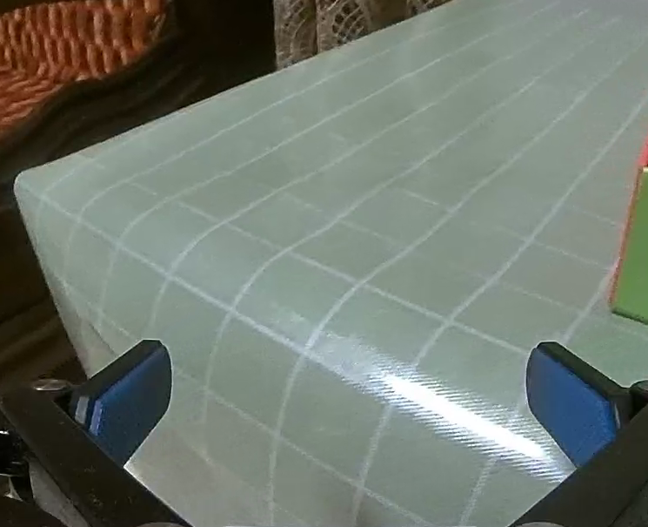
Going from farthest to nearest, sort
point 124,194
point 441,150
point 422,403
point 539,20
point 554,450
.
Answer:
point 539,20 → point 441,150 → point 124,194 → point 422,403 → point 554,450

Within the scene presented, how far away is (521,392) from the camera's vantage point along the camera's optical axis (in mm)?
194

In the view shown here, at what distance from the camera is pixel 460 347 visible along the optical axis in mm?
213

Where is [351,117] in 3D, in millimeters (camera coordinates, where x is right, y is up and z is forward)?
(16, 85, 374)

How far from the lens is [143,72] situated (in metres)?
0.760

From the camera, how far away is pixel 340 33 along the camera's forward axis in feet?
2.274

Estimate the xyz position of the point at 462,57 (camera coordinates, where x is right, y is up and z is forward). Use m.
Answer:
(0.103, 0.152, 0.460)

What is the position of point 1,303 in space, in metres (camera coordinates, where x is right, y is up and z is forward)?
(-0.355, -0.051, 0.657)

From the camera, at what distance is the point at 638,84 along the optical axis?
0.412m

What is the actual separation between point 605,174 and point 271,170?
0.556ft

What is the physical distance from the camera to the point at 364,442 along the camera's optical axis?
21.1cm

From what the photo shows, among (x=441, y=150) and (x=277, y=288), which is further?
(x=441, y=150)

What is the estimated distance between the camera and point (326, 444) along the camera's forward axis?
22.1cm

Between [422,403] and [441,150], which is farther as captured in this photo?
[441,150]

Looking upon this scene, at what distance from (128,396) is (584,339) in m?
0.157

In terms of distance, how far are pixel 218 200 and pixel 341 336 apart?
109 millimetres

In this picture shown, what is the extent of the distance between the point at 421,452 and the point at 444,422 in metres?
0.013

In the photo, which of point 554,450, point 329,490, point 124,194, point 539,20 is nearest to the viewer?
point 554,450

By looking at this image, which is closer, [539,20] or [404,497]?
[404,497]

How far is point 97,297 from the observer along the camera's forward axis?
0.300m

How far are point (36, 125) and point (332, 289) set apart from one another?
568mm

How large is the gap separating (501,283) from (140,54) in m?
0.664

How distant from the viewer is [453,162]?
0.323m
